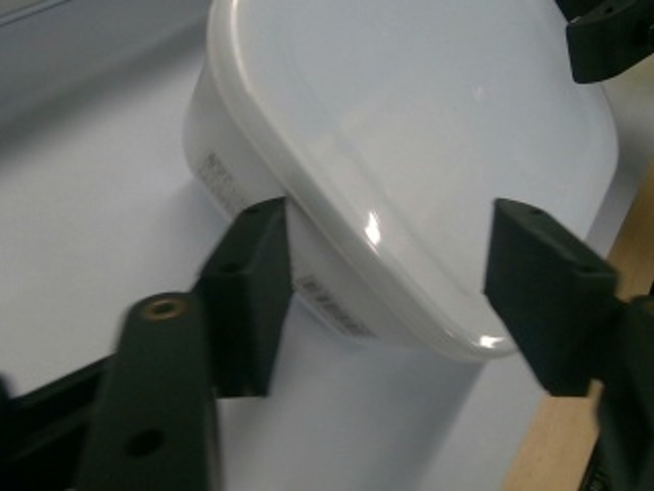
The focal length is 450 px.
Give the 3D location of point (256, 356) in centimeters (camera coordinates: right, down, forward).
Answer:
(-1.2, 2.0, 7.9)

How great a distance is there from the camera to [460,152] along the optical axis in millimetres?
141

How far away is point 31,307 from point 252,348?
9.2 centimetres

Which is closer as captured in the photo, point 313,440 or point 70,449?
point 70,449

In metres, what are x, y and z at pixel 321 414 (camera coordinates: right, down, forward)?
(-0.001, 0.056, 0.147)

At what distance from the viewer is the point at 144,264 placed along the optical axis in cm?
14.8

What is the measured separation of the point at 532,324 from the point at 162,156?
13.7cm

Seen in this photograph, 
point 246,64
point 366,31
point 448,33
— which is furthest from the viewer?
point 448,33

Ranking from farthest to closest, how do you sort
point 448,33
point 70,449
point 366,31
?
point 448,33 → point 366,31 → point 70,449

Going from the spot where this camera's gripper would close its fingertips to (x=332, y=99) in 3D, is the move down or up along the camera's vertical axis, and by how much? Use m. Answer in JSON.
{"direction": "up", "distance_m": 0.039}

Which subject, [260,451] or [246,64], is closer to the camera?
[246,64]

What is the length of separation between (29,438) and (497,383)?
155mm

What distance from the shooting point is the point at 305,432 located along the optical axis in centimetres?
14.3

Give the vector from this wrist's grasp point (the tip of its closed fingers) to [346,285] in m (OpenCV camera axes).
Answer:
(-0.013, 0.008, 0.005)

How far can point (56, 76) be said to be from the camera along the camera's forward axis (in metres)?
0.163

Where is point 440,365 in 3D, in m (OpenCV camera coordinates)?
(0.044, 0.046, 0.167)

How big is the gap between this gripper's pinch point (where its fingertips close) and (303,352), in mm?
61

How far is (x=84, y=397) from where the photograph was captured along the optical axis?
0.229 ft

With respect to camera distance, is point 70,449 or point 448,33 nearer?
point 70,449

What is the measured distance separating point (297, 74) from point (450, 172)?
0.056 meters

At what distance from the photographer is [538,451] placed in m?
0.179

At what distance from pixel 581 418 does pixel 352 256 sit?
16.1 centimetres

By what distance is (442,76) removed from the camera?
15.0 cm

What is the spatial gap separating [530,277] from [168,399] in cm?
6.7

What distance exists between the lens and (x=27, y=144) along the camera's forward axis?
0.498 feet

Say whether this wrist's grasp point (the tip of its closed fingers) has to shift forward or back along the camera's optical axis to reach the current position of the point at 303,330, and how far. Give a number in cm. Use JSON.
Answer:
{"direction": "forward", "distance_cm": 4.5}

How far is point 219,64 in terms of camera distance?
0.099m
